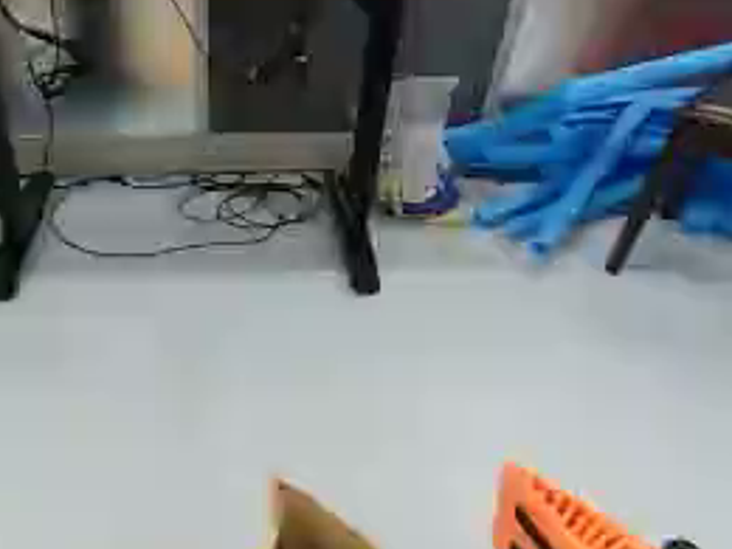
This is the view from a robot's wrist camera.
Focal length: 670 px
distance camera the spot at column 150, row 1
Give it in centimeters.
168.6 cm.

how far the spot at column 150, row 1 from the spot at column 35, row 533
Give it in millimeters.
1306 mm.

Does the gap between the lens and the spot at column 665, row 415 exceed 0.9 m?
Yep.

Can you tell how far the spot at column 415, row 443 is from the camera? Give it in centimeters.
133.2 cm.

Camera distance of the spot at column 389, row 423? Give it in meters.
1.357 m.

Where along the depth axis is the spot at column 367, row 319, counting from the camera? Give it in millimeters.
1614 mm.

